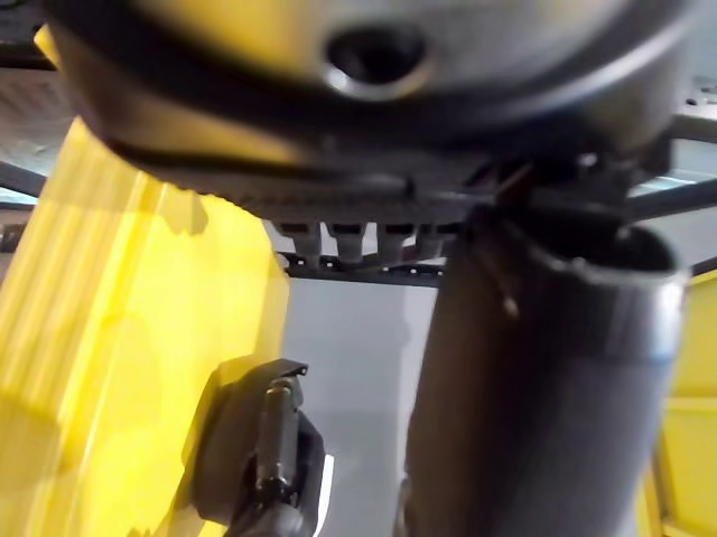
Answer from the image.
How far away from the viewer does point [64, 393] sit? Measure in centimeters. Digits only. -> 14.4
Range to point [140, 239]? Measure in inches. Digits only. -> 6.3
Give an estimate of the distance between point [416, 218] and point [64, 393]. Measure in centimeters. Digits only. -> 17.0
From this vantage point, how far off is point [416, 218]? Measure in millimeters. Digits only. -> 72
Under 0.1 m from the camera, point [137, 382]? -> No.
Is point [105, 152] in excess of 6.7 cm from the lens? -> Yes.
